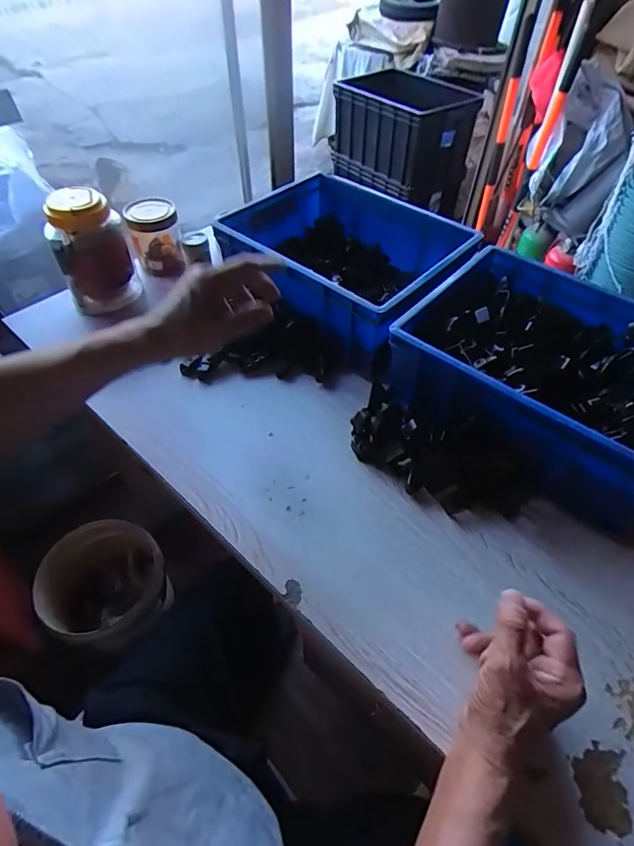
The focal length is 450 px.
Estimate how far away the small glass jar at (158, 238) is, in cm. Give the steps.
Edge pixels: (146, 198), (170, 278)
Actual size ≈ 14.7 cm
Size in the image = √((170 - 146)² + (278 - 198)²) = 84 px
Distance = focal length · actual size / size in the image = 450 · 14.7 / 84 = 78.8 cm
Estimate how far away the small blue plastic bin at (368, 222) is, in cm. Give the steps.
Edge pixels: (212, 225), (372, 364)
Actual size ≈ 34.4 cm
Size in the image = √((372 - 212)² + (364 - 225)²) = 212 px
Distance = focal length · actual size / size in the image = 450 · 34.4 / 212 = 73.0 cm
